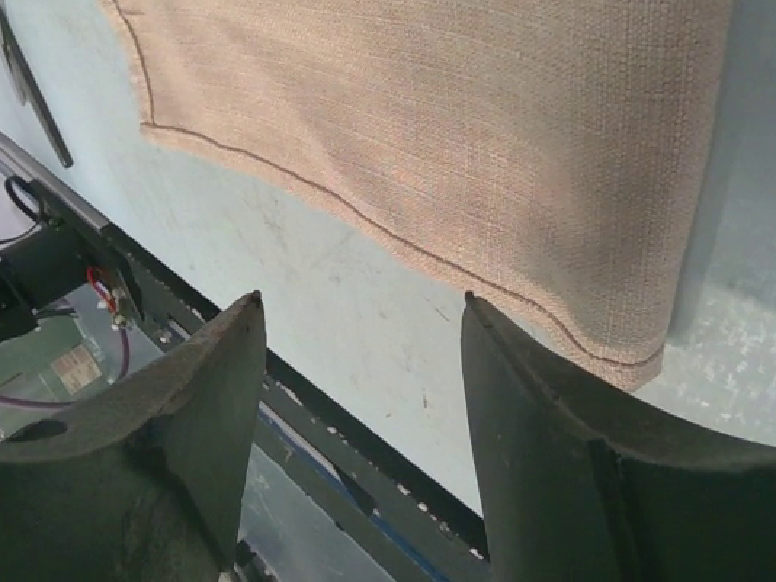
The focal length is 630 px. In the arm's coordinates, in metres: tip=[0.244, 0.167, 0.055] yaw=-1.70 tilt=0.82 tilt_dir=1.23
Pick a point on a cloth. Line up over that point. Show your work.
Cloth: at (429, 51)
Where the gripper would land: (463, 231)
Gap right in the picture ~ -0.017 m
Gap up in the picture ~ 0.045 m
Picture right, in the arm's axes = (cos(yaw), sin(yaw)) = (cos(-1.70), sin(-1.70)) = (-0.129, -0.992)
Picture up, in the arm's axes = (-sin(yaw), cos(yaw)) = (0.992, -0.129)
Move = gap right * picture right + gap up * picture up = -0.017 * (-0.129, -0.992) + 0.045 * (0.992, -0.129) = (0.047, 0.011) m
Target = tip + move = (0.244, 0.167) + (0.047, 0.011) = (0.291, 0.178) m
Distance to move = sqrt(0.047**2 + 0.011**2) = 0.048 m
Lined up before moving (within 0.02 m)? 0.048 >= 0.02, so no
